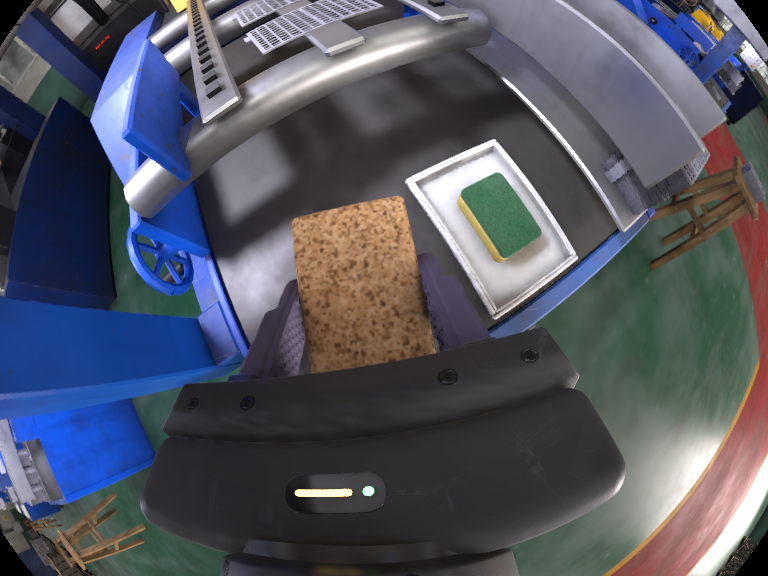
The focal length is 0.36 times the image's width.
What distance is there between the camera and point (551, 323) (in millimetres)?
965

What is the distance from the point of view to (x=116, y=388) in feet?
0.51

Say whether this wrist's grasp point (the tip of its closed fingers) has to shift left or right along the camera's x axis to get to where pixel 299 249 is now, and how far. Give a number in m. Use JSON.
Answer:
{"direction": "left", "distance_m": 0.031}

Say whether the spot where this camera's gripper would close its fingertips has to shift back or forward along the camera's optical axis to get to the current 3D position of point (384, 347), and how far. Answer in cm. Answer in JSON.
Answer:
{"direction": "back", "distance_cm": 2.6}

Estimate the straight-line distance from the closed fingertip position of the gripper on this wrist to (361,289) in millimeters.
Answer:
22

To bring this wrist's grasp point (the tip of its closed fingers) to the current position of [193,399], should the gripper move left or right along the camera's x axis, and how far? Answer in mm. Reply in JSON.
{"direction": "left", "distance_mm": 43}

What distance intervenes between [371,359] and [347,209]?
0.251 ft

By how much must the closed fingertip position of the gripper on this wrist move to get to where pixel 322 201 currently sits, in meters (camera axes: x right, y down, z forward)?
(-0.068, -0.109, 0.187)

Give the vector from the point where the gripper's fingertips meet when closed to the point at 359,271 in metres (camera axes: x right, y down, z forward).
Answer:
(0.001, -0.004, -0.020)

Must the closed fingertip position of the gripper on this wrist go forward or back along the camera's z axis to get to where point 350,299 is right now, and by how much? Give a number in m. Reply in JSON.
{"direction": "back", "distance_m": 0.022}

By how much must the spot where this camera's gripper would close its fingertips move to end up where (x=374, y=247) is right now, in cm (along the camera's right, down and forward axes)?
(0.8, -1.6, -1.9)

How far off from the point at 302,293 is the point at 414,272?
0.06 metres

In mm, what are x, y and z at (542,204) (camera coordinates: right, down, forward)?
(208, -110, 306)

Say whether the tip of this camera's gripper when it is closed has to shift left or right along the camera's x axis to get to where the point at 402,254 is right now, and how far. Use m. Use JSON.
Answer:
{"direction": "right", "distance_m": 0.022}

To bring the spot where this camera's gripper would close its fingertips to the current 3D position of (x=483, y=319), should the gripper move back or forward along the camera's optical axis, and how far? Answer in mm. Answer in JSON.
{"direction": "forward", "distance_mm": 155}

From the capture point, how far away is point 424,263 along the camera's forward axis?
13.5cm

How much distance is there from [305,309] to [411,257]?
58mm

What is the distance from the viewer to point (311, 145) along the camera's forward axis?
1.160 feet

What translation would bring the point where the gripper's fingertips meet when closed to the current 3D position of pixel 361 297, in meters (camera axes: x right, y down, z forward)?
(0.002, 0.008, -0.022)

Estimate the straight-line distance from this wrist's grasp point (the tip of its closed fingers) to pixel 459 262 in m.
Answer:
0.19
